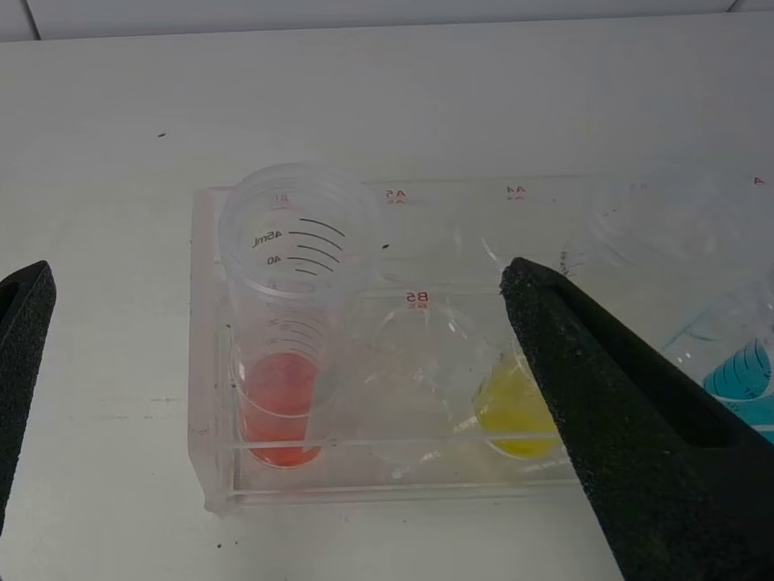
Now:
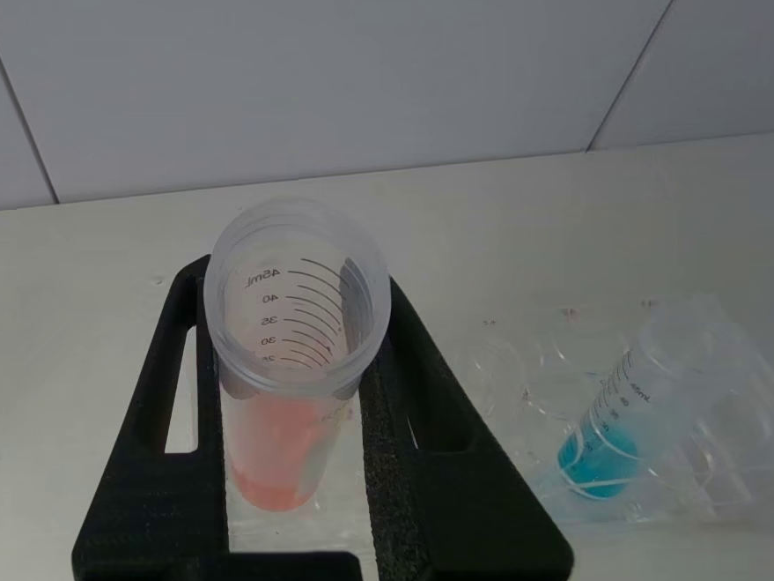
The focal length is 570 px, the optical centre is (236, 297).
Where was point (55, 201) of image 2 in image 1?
[35, 36]
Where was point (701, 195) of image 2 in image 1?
out of view
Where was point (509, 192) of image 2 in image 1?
[615, 58]
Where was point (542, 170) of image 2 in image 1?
[661, 34]
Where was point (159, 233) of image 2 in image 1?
[161, 81]
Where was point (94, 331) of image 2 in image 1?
[69, 194]
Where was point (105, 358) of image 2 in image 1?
[80, 228]
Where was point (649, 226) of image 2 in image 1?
out of view
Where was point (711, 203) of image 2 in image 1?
out of view
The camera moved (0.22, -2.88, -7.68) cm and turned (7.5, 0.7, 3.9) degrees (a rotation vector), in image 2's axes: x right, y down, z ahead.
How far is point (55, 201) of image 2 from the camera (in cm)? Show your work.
Match in image 1: (35, 36)
Lens distortion: small
With the camera's turn undone = (35, 36) rotated by (-7.5, -0.7, -3.9) degrees = (23, 134)
Disparity in y = 134 − 201 = -67 px
Pixels from centre = 134 − 297 = -163 px
Depth = (focal length × move down − pixels from centre × move ahead) / disparity = (570 × (-2.88) − (-163) × (-7.68)) / (-67) = (-1641.6 − 1251.84) / (-67) = -2893.44 / (-67) = 43.2 cm
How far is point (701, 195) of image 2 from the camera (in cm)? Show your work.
Match in image 1: out of view, so can't triangulate
Depth by eye ≈ 39.5 cm
